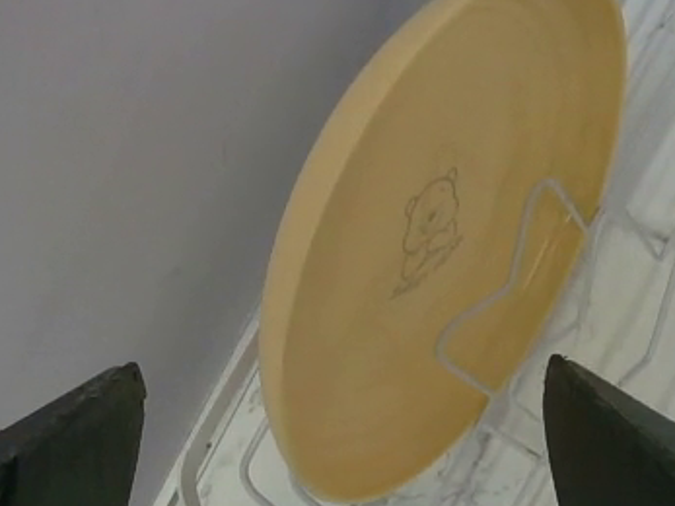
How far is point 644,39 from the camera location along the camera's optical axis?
1.240 ft

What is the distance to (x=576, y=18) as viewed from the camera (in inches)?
10.25

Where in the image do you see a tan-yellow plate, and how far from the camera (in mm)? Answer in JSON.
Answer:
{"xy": [446, 234], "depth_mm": 287}

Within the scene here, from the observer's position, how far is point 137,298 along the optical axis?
1.272ft

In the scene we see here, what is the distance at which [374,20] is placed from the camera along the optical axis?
1.475 ft

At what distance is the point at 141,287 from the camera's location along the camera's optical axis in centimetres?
38.6

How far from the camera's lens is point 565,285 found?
0.357 meters

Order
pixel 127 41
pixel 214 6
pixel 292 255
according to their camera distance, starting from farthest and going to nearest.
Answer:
1. pixel 214 6
2. pixel 127 41
3. pixel 292 255

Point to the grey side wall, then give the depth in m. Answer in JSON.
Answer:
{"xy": [10, 72], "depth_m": 0.287}

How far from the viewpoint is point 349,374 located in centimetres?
26.4

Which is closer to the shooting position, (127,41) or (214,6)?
(127,41)

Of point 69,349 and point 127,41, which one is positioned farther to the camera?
point 69,349

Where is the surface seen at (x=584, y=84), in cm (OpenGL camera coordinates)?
(9.4, 6.4, -29.0)

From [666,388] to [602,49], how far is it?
0.149m

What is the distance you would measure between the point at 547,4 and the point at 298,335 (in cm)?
13.3

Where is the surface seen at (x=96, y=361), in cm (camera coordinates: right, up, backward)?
(-12.0, -5.4, -38.0)

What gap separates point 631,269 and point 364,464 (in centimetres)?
16.0

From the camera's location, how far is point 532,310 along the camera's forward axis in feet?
1.112

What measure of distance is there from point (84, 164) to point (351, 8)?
7.18 inches
